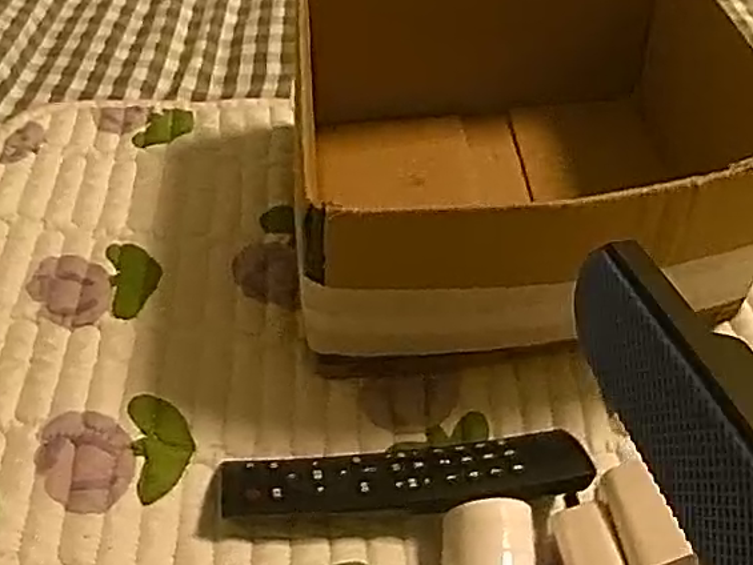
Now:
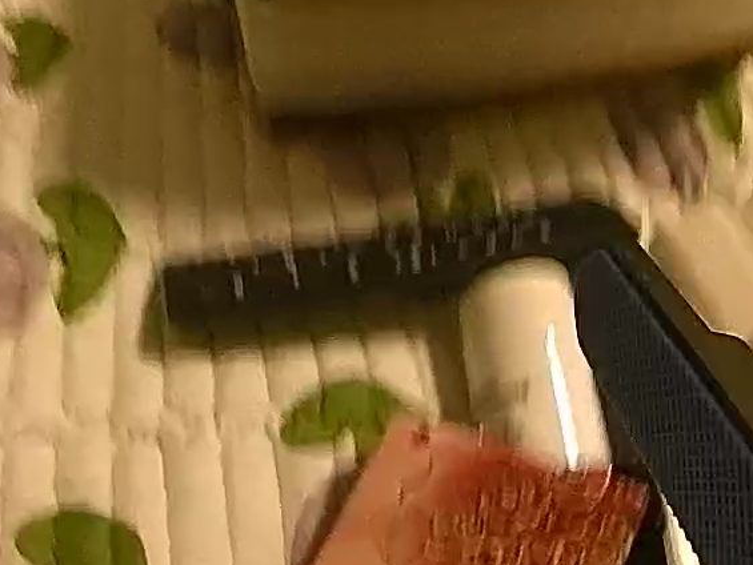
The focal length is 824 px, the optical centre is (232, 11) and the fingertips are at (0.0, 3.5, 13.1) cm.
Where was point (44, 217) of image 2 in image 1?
[133, 423]
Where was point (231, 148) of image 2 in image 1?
[285, 377]
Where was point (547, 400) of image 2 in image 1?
out of view
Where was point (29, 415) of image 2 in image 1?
out of view
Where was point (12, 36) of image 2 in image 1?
[113, 262]
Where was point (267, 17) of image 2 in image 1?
[319, 291]
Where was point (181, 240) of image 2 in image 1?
[238, 449]
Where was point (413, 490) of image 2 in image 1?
out of view
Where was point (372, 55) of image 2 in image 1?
[400, 324]
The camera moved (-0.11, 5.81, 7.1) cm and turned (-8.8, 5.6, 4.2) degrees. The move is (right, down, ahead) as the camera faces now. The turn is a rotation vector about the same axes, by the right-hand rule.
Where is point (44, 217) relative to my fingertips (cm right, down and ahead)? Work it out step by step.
In image 1: (133, 423)
Lens distortion: too large to triangulate
Depth ~ 25.1 cm
Right of the camera ~ -6.0 cm
Down from the camera ~ 6.6 cm
Offset = (right, down, depth) - fingertips = (-6.0, 6.6, 25.1) - (0.0, 3.5, 13.1) = (-6.0, 3.1, 12.0) cm
Between the fingers? no
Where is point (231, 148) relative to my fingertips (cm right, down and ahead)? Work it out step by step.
In image 1: (285, 377)
Lens distortion: too large to triangulate
Depth ~ 28.6 cm
Right of the camera = (x - centre x) * depth / focal length = (231 - 232) * 28.6 / 824 = 0.0 cm
Down from the camera = (y - centre y) * depth / focal length = (148 - 11) * 28.6 / 824 = 4.8 cm
Offset = (right, down, depth) - fingertips = (0.0, 4.8, 28.6) - (0.0, 3.5, 13.1) = (0.0, 1.3, 15.5) cm
Between the fingers? no
